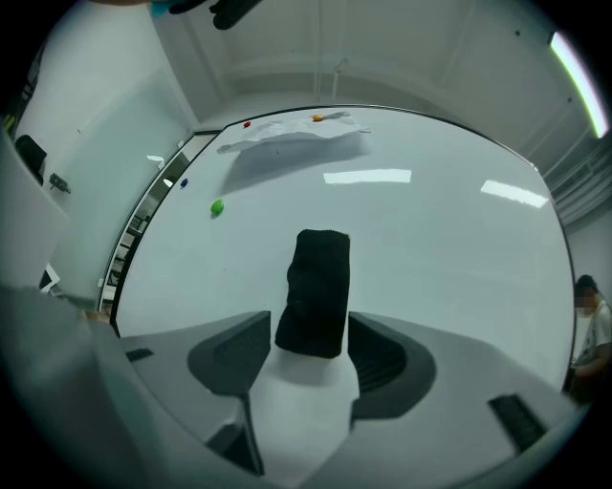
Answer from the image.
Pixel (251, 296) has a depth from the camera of 15.9cm.
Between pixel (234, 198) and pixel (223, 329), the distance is 23.6cm.
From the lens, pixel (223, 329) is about 6.7cm away.
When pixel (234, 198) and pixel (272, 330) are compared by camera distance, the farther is pixel (234, 198).
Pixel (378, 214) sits 16.5cm from the camera.
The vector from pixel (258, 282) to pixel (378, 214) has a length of 16.8cm.
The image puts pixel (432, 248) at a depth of 13.1cm.
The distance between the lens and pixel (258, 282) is 16.5cm.
